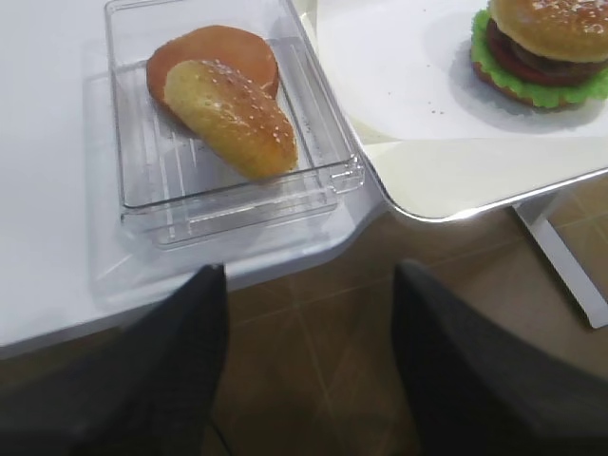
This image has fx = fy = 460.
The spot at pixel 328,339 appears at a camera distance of 1.042 meters.
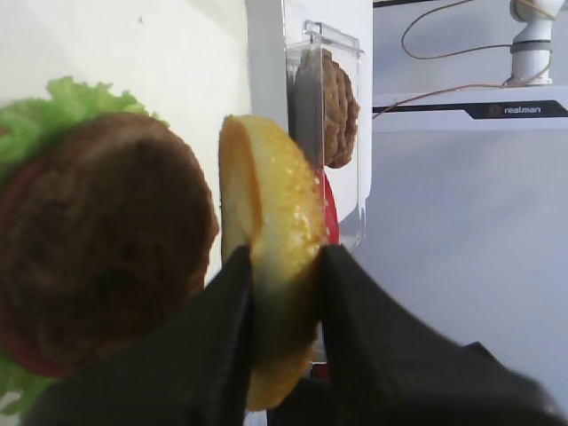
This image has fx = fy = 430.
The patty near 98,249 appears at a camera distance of 0.129 meters.
